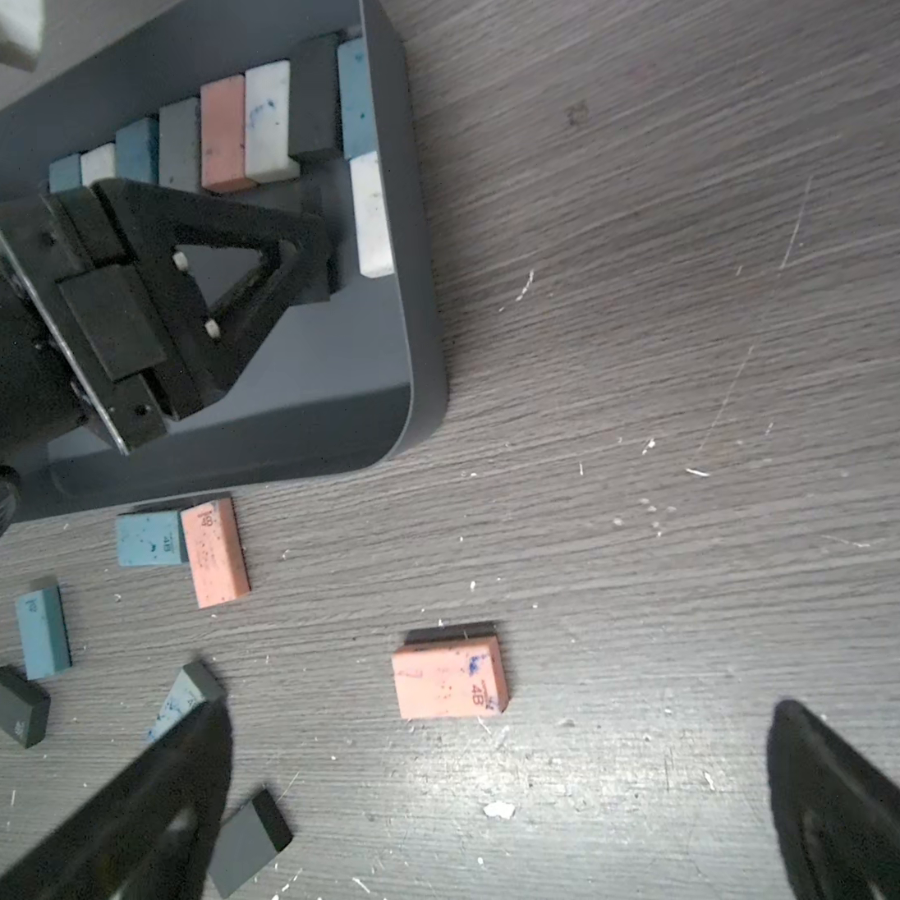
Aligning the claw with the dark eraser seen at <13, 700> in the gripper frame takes 296 mm to the left and 199 mm down.
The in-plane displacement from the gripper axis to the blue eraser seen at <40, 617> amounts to 272 mm to the left and 152 mm down.
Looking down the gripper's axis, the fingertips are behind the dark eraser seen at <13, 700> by 154 mm.
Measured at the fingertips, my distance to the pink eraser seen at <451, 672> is 132 mm.
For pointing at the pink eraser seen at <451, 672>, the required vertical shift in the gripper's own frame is down.
